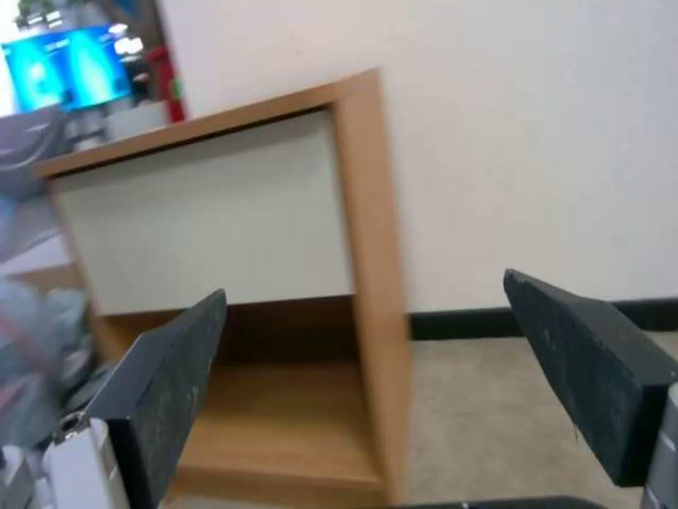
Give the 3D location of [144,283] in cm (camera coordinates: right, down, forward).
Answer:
(-26.2, 2.8, 45.9)

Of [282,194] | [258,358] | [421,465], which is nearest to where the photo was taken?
[282,194]

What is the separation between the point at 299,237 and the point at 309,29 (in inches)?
15.28

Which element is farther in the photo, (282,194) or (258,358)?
(258,358)

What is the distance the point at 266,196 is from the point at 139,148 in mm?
143

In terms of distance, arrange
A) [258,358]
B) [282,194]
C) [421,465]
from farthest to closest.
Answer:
1. [258,358]
2. [421,465]
3. [282,194]

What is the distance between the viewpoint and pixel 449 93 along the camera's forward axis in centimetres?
62.5

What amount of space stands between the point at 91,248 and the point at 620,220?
2.877ft

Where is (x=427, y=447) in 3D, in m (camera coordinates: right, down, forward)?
(0.149, 0.242, 0.579)

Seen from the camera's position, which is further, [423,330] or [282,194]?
[423,330]

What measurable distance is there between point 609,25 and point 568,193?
21.0cm

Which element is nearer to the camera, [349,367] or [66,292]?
[349,367]

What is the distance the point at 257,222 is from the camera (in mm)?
394

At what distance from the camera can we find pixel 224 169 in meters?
0.378

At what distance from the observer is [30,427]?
0.642 metres

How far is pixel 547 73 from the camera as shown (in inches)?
23.03

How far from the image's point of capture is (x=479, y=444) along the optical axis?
563mm

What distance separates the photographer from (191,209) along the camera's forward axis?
405 mm

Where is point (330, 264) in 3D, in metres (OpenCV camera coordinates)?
(-0.010, 0.007, 0.393)

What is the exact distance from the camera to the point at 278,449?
21.37 inches

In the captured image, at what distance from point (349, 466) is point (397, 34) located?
545 mm

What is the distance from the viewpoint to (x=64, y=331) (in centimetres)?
86.5

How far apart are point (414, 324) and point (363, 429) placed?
29.0 centimetres
